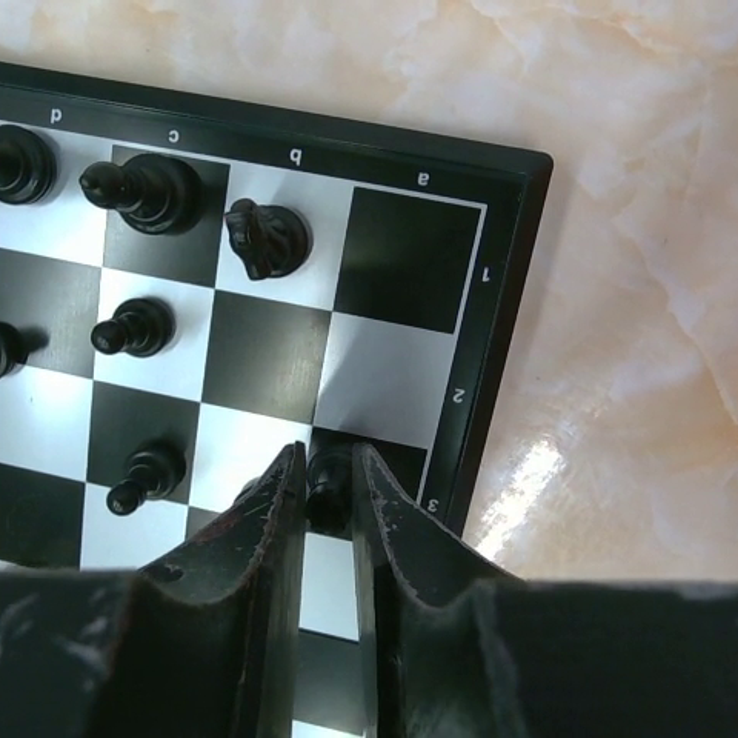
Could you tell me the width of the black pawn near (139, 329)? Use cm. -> Around 1.4cm
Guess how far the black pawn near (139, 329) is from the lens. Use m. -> Around 0.151m
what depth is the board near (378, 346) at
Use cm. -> Around 15.7cm
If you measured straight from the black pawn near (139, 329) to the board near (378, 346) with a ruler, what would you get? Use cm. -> Around 6.1cm
